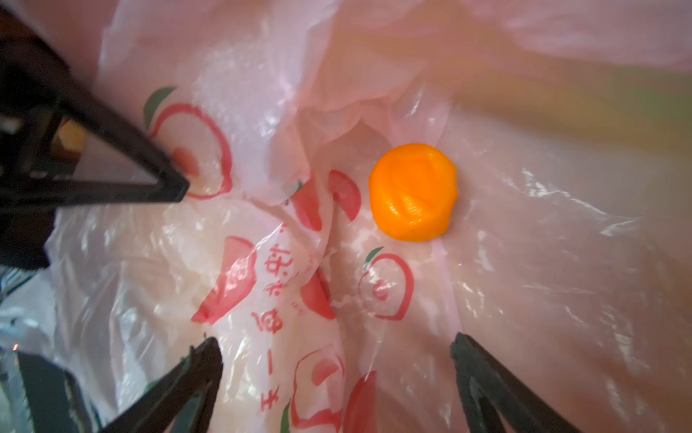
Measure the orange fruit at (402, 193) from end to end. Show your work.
Actual span ≈ 6.7 cm
Opposite edges: (370, 196), (457, 188)
Span in the image = sqrt((457 - 370)^2 + (196 - 188)^2) = 87 px
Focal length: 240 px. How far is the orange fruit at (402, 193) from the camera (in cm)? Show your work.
Depth = focal length * actual span / span in the image = 240 * 6.7 / 87 = 18.5 cm
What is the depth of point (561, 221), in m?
0.195
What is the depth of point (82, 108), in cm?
10.0
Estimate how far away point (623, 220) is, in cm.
18.8
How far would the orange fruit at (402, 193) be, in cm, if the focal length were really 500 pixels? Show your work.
Depth = focal length * actual span / span in the image = 500 * 6.7 / 87 = 38.5 cm
